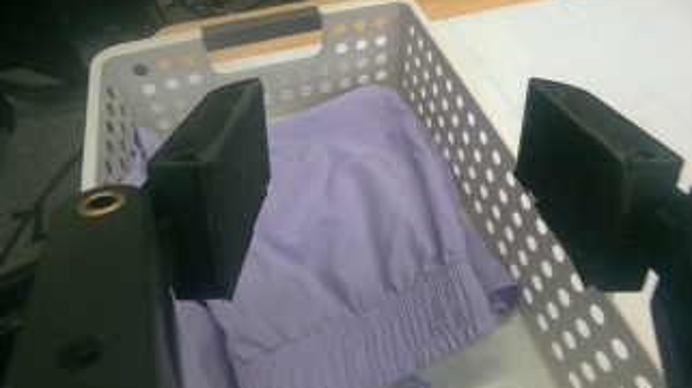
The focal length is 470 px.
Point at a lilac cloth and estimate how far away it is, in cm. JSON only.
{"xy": [371, 281], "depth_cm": 24.6}
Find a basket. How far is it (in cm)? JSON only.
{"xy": [156, 74], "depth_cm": 30.3}
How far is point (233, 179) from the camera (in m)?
0.086
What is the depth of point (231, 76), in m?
0.324
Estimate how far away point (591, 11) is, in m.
0.461
